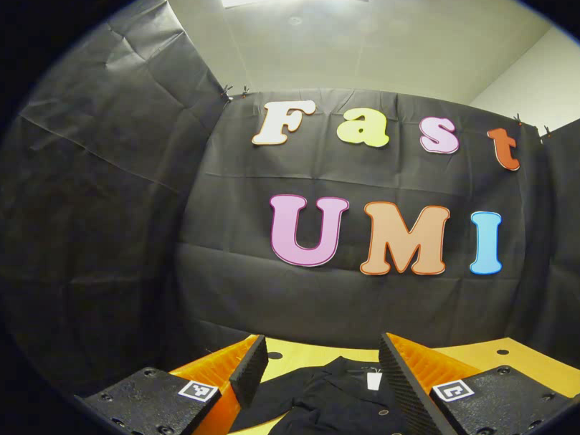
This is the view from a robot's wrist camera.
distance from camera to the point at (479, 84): 117.4 cm
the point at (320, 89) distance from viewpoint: 103.5 cm
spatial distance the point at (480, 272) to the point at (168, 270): 126.3 cm
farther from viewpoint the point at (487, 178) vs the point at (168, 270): the point at (168, 270)
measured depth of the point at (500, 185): 62.2 cm
